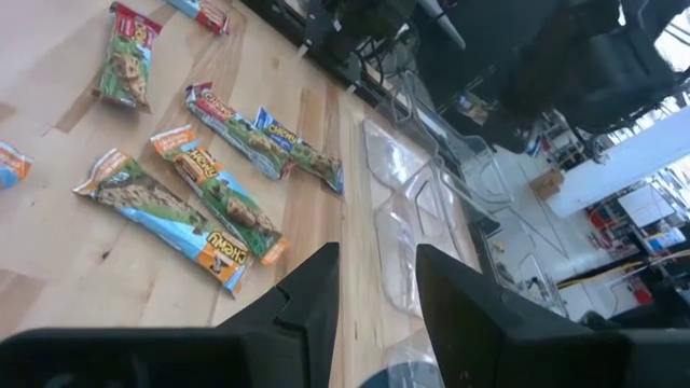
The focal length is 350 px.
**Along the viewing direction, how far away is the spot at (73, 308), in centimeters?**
19.3 centimeters or so.

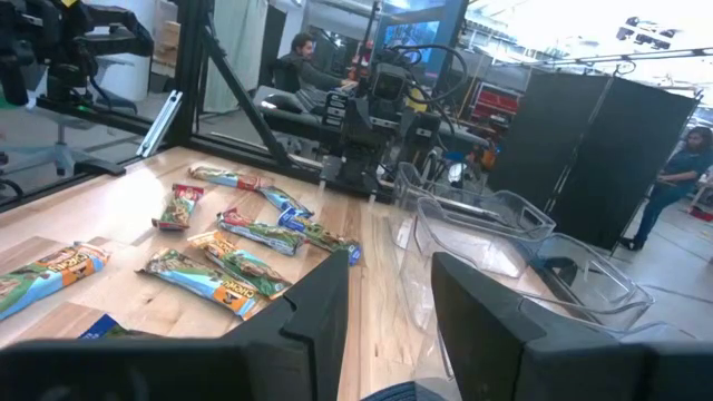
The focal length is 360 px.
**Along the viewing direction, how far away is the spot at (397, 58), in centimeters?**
62.1 centimeters or so.

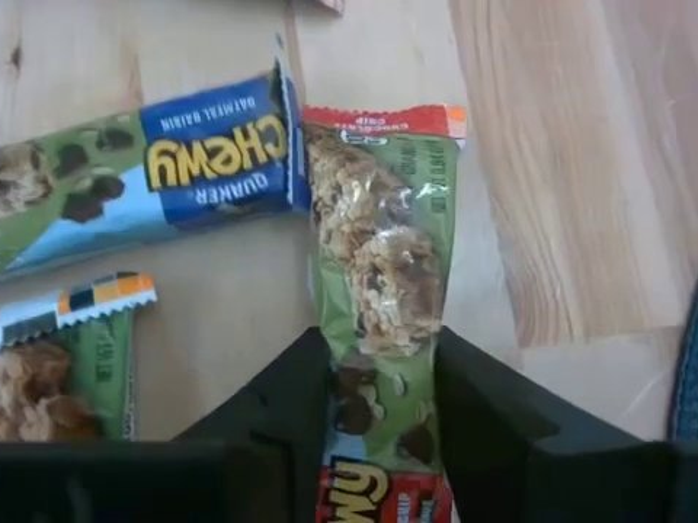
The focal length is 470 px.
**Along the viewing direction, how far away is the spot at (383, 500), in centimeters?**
9.2 centimeters or so.

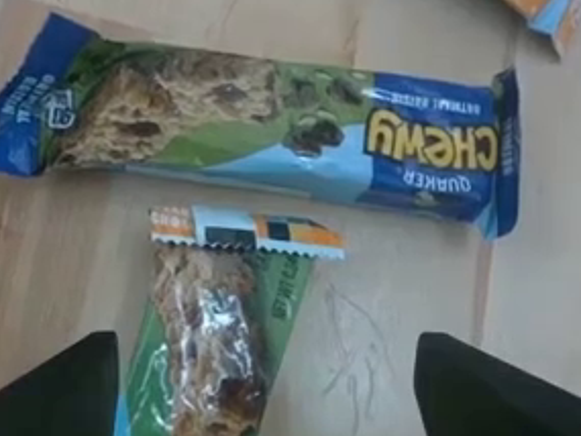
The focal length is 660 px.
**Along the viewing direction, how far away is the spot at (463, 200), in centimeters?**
16.0 centimeters or so.

